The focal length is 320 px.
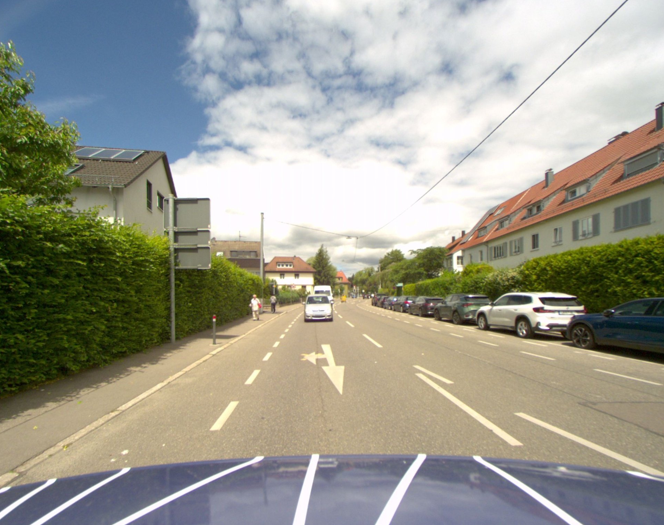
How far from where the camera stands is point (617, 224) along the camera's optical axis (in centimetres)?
2180

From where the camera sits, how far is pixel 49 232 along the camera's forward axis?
483 centimetres

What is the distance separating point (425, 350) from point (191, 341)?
7952 mm

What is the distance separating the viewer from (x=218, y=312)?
1402 centimetres

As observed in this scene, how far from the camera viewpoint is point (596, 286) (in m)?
13.1

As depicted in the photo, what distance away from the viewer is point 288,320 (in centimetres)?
2040

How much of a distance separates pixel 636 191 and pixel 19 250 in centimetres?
2837

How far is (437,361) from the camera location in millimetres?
7607

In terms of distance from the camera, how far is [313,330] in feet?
46.7

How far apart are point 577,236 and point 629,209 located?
415cm

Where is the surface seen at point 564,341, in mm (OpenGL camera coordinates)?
(8151, -2837, -11337)

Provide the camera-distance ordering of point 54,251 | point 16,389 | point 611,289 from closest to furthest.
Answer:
point 16,389
point 54,251
point 611,289

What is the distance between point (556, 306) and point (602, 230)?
17086 millimetres

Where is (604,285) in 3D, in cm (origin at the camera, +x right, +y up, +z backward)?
(1047, -96, -1276)

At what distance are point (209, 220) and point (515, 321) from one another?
1121 centimetres

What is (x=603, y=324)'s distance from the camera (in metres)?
8.50

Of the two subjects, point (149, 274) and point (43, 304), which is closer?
point (43, 304)

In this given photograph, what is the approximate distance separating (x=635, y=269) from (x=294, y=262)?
223 feet

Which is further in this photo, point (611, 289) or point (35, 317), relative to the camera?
point (611, 289)

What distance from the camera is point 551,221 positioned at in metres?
28.0

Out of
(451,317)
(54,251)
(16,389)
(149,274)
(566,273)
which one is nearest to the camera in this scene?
(16,389)

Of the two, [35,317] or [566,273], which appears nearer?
[35,317]

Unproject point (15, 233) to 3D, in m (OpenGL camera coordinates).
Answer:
(-4.54, 0.40, -4.35)
